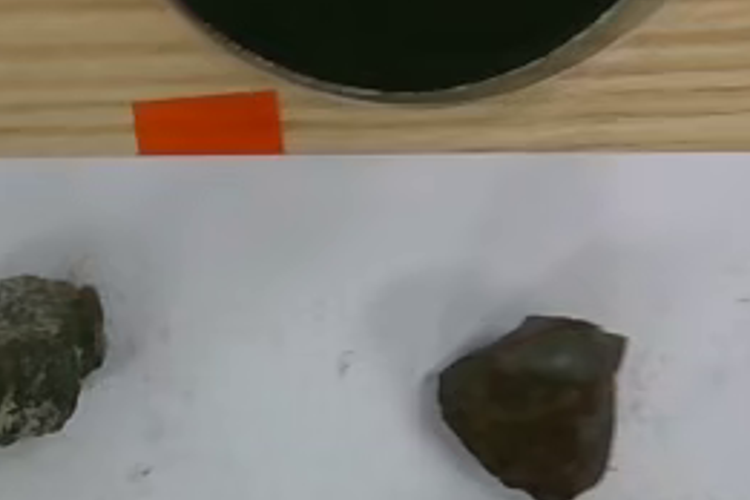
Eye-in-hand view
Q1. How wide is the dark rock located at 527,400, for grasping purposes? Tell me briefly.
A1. Around 23 millimetres, I'd say.

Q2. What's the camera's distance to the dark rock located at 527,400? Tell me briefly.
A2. Maybe 149 millimetres.

